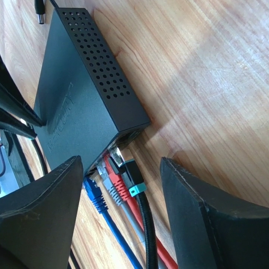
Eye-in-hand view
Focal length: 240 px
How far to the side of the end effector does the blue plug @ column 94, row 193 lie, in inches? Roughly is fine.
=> 1 in left, roughly.
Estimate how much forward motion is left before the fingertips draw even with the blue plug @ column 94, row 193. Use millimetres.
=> 12 mm ahead.
